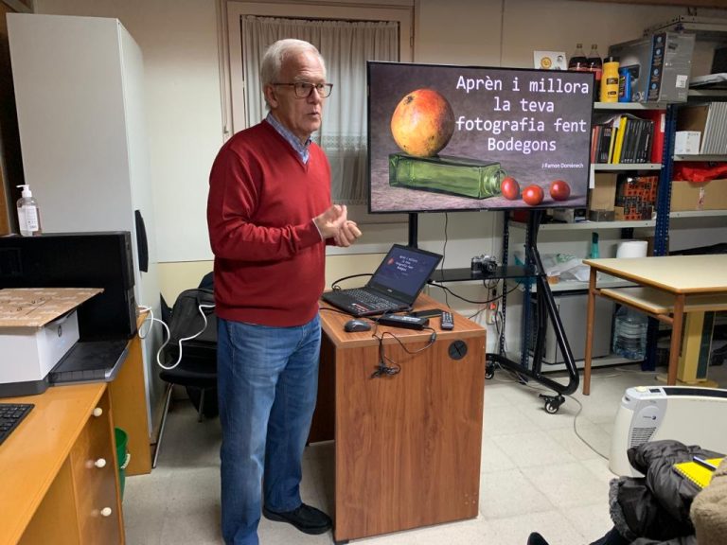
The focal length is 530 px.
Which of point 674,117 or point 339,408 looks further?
point 674,117

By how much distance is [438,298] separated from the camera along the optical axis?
344 cm

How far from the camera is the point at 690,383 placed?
2.97m

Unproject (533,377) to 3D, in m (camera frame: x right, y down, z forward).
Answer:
(0.99, 0.61, 3.10)

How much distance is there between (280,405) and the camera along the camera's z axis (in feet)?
6.07

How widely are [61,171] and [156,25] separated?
1047 millimetres

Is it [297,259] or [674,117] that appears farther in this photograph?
[674,117]

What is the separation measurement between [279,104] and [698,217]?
3.35 meters

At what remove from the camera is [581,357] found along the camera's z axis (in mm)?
3465

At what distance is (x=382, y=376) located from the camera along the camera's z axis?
1794mm

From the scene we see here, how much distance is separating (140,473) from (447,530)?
1327 millimetres

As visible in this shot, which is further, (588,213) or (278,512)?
(588,213)

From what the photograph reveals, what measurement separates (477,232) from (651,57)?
4.53ft

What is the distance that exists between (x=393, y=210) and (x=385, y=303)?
78cm

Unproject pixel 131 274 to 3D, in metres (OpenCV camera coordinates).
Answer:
(-0.75, 0.01, 1.73)

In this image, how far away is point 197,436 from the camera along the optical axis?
8.68ft

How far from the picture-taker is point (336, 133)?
3.04 metres

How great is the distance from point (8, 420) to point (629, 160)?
330 centimetres

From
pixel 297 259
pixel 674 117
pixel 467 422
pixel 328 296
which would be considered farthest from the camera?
pixel 674 117

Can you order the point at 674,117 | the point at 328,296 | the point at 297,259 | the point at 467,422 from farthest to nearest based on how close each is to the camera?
the point at 674,117, the point at 328,296, the point at 467,422, the point at 297,259

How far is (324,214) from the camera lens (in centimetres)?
148

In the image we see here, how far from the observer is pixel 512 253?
3.51 m

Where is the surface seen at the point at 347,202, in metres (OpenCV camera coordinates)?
(-0.09, -0.41, 3.13)
